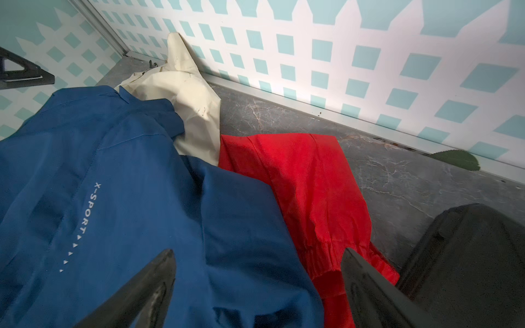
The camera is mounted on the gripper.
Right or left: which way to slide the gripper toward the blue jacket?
Left
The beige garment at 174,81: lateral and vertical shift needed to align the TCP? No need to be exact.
Left: 183 millimeters, up: 51 millimeters
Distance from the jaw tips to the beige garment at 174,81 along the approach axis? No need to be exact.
354 millimeters
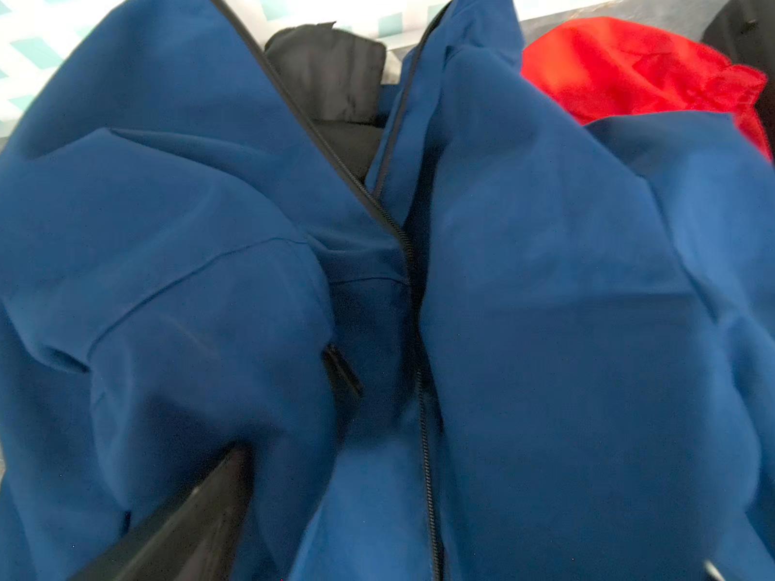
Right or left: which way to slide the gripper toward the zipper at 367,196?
Left
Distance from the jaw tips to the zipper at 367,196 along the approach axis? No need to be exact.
137 millimeters
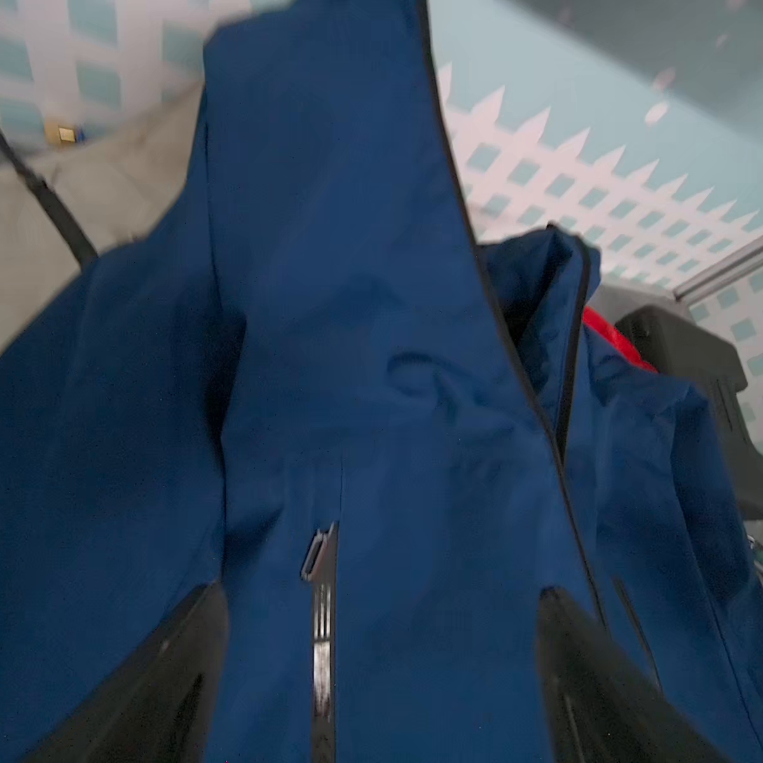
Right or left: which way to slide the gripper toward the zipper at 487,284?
Right
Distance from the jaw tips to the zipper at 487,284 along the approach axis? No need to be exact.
217 millimeters
